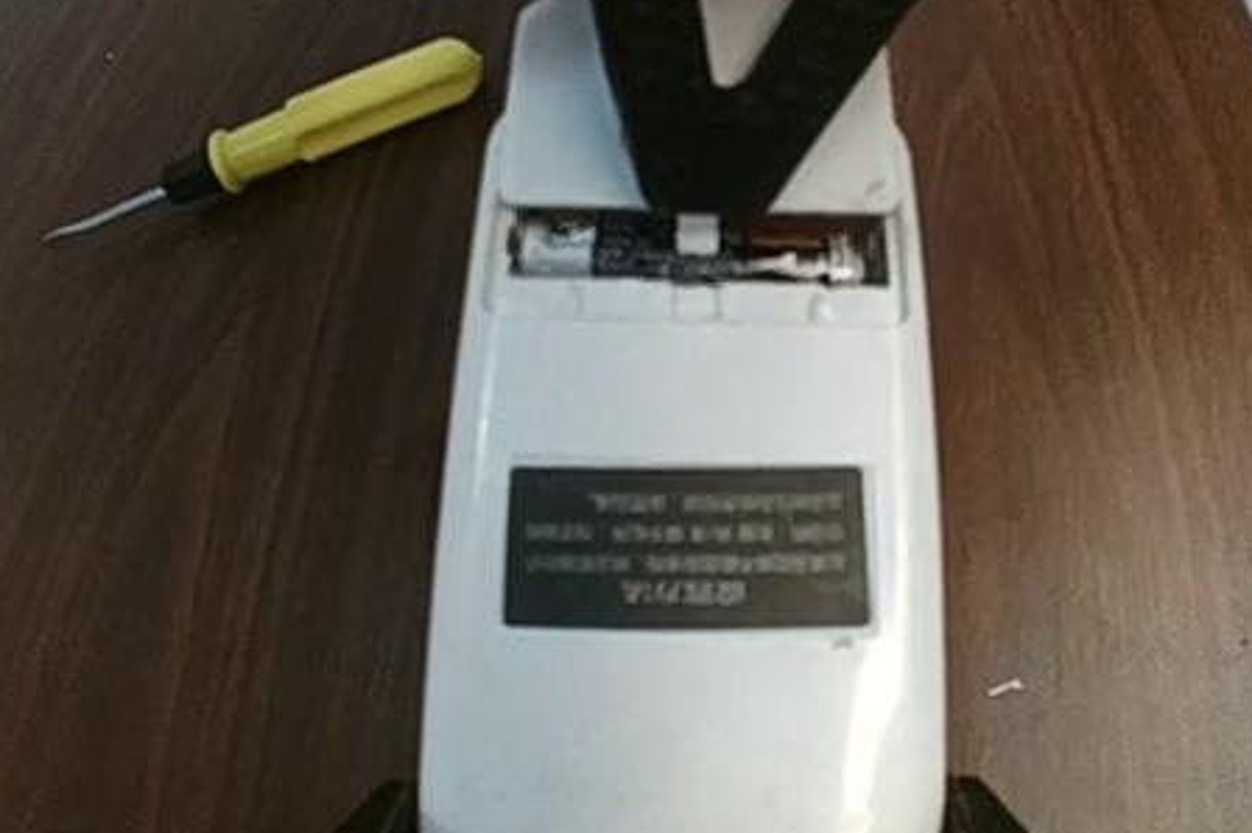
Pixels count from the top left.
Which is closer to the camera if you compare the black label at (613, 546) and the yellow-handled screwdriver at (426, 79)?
Closer: the black label
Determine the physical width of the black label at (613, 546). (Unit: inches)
Somewhere near 0.6 inches.
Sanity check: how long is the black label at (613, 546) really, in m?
Around 0.036 meters long.
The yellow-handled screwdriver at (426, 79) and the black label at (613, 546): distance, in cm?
The distance is about 18.8 centimeters.
